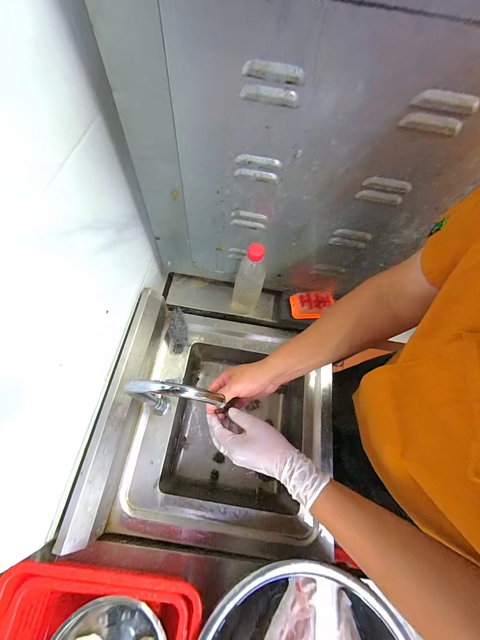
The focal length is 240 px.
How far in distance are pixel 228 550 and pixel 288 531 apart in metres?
0.128

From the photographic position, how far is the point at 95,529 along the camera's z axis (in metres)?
0.405

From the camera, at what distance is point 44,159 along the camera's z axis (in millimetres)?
387

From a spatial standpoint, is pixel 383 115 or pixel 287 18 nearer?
pixel 287 18

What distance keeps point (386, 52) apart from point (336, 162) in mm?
110

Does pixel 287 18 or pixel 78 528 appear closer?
pixel 287 18

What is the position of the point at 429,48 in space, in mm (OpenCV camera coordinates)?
(191, -273, 266)

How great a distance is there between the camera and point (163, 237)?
1.810 feet

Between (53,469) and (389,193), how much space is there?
72.1 centimetres

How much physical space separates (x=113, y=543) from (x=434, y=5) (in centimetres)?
85.2

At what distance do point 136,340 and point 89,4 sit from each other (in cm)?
45.8

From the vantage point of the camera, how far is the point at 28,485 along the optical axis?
0.347 m

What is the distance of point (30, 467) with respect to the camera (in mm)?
358

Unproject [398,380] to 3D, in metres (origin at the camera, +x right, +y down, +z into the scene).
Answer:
(0.201, 0.079, 0.310)

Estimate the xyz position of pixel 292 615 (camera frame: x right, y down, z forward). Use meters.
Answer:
(0.084, 0.481, 0.368)

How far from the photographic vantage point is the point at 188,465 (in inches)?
25.03

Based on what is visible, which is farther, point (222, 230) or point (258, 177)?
point (222, 230)

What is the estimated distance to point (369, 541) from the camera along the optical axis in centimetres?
27.5

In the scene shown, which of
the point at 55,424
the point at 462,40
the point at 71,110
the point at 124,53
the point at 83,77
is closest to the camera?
the point at 462,40

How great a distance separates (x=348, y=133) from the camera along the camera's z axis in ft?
1.108

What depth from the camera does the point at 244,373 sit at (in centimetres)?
43.4

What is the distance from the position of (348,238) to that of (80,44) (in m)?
0.474

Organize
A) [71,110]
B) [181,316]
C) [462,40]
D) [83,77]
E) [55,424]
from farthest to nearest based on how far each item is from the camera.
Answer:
1. [181,316]
2. [55,424]
3. [71,110]
4. [83,77]
5. [462,40]
